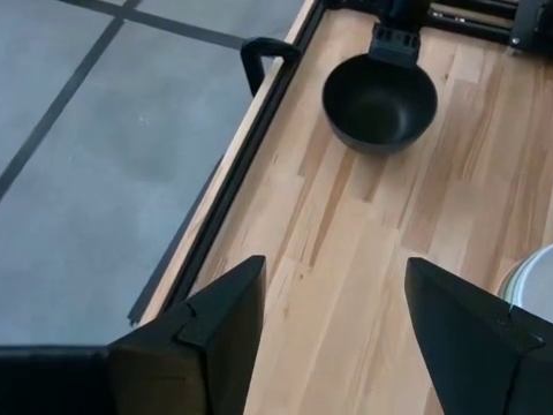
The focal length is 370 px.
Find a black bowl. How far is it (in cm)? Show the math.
Position in the image: (379, 93)
Opposite edges: (323, 94), (432, 118)
Size in pixels = sqrt((432 - 323)**2 + (118 - 94)**2) = 112 px
Actual size ~ 15.0 cm
Depth = focal length * actual size / size in pixels = 370 * 15.0 / 112 = 49.6 cm
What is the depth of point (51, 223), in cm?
151.0
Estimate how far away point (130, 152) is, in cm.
159.9
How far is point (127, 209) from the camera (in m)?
1.506
